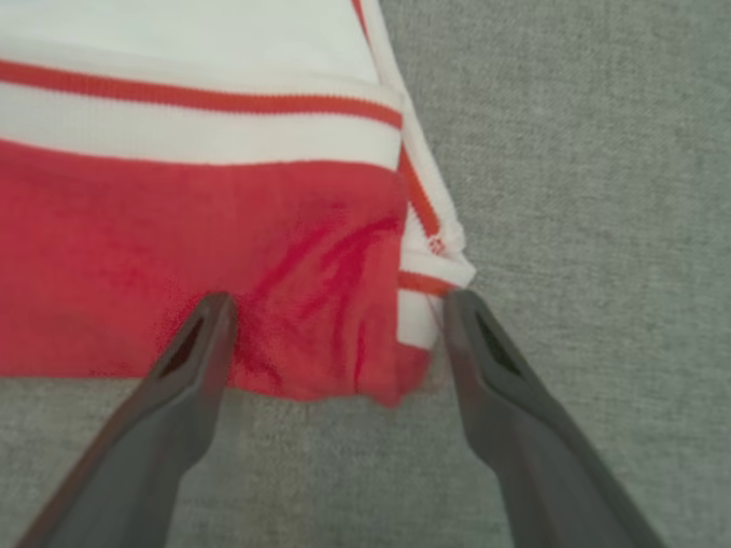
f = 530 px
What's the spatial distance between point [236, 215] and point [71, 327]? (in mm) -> 39mm
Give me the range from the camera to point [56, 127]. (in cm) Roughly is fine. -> 11cm
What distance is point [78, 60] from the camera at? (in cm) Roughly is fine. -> 11cm
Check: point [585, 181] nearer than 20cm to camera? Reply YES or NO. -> YES
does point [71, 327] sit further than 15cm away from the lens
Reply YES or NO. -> NO
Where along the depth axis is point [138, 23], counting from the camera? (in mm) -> 116mm
